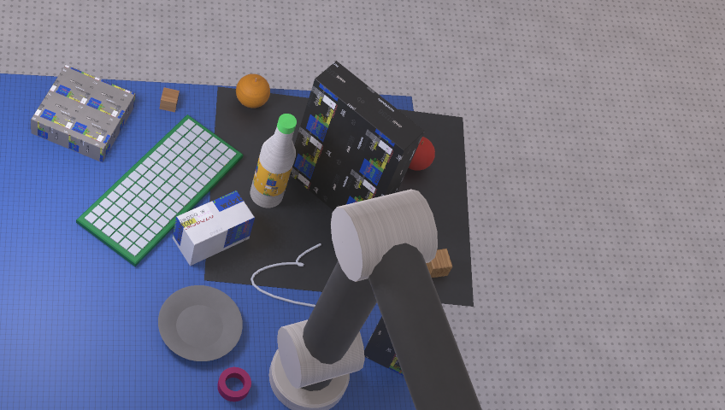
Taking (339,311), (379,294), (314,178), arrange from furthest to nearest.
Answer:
(314,178) > (339,311) > (379,294)

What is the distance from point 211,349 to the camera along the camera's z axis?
2075 millimetres

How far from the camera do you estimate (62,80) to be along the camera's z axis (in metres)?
2.243

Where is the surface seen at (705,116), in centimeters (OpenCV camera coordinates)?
(97.4, -25.1, 356.2)

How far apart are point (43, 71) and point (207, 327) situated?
4.288ft

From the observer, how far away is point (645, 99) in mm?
3547

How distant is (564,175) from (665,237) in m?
0.309

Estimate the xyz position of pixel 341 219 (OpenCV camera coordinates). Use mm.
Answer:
(-27, 19, 1630)

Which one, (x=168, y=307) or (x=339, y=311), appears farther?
(x=168, y=307)

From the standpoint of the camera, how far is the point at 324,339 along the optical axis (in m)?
1.880

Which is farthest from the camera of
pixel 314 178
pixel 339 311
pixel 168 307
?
pixel 314 178

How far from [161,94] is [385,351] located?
2.141 feet

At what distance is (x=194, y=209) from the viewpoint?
2.129 m

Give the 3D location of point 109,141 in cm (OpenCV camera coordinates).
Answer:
(-44.5, -11.2, 220.7)

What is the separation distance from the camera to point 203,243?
2113mm

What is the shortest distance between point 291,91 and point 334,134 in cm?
30.3

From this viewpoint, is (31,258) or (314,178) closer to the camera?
(31,258)

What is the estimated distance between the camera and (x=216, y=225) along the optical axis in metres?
2.123

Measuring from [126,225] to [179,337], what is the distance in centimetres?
22.5

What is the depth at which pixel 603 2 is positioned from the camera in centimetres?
371.0

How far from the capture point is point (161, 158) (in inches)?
88.17

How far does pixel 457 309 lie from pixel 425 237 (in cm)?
146.1

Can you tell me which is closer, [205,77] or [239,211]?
[239,211]
